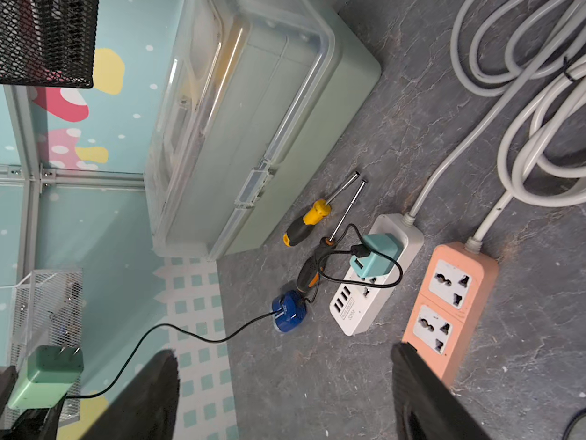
Quick sanity check: is the white power strip closer than 20 inches to the end effector tips? Return JSON.

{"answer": true}

